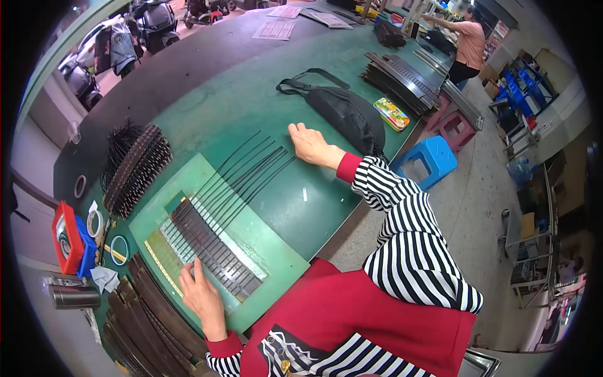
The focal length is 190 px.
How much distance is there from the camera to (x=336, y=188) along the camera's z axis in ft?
1.558

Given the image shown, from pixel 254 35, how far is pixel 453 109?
169.4cm

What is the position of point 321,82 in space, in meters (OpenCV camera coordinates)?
(0.056, -0.378, 0.602)

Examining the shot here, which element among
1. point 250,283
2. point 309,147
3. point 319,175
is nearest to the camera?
point 250,283

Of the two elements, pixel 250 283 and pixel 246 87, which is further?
pixel 246 87

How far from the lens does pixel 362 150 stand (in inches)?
19.76

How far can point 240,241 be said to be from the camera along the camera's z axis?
395mm

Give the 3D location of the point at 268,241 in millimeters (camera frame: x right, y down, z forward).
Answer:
(-80, 111, 404)

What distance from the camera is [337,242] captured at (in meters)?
1.198

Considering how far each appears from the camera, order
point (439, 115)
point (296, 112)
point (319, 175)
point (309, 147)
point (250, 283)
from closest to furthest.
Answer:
point (250, 283) → point (309, 147) → point (319, 175) → point (296, 112) → point (439, 115)

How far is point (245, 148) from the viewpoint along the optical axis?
0.478 m

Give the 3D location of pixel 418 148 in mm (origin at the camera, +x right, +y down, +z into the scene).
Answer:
(728, -268, 1076)

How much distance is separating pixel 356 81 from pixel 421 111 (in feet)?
0.885

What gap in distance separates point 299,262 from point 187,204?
0.296 meters

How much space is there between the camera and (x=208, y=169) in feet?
1.443

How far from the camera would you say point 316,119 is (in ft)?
1.751

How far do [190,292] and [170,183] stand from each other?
27.7 centimetres

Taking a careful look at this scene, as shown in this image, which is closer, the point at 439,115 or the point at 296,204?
the point at 296,204

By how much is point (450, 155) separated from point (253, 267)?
129.5 centimetres

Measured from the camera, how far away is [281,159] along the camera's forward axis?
1.569 feet

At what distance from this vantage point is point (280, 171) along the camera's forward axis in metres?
0.470

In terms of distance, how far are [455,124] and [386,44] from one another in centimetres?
146.6

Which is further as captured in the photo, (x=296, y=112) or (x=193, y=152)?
(x=296, y=112)
